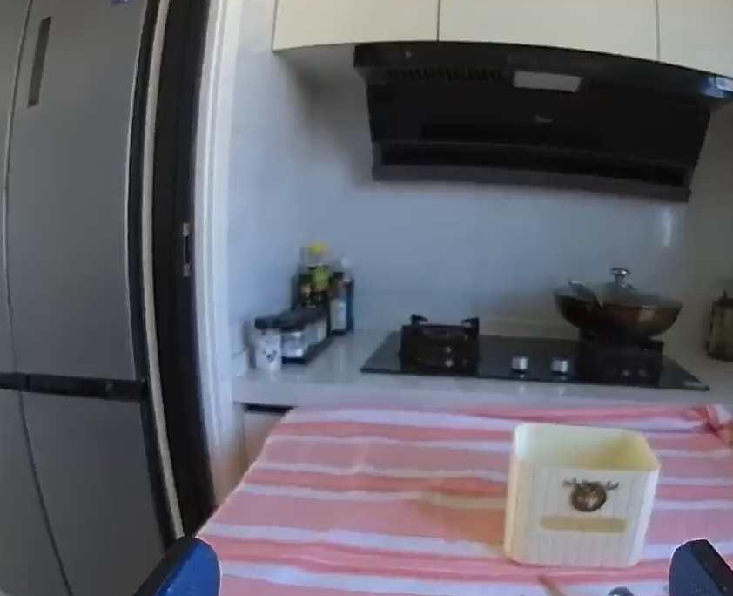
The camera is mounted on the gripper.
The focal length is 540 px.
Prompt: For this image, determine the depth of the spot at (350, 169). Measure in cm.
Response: 155.3 cm.

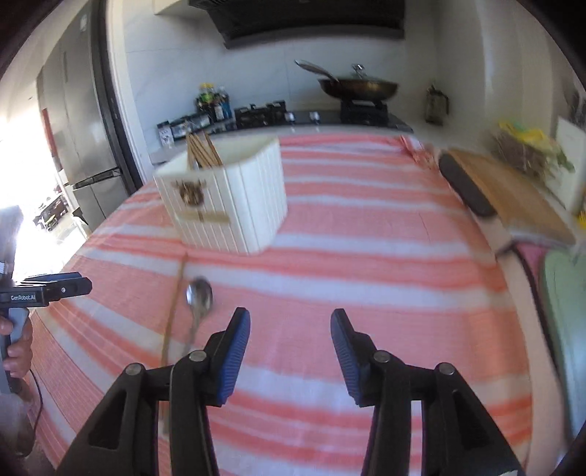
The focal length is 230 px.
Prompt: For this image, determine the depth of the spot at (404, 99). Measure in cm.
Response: 82.3 cm.

